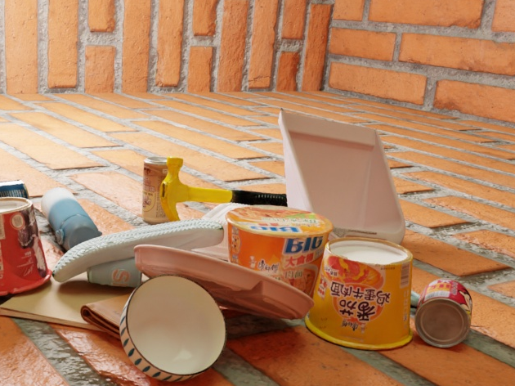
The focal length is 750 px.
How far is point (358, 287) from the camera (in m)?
0.905
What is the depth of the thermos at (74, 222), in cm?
124.7
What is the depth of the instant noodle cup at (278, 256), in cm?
105.7
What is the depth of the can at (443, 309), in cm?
96.3
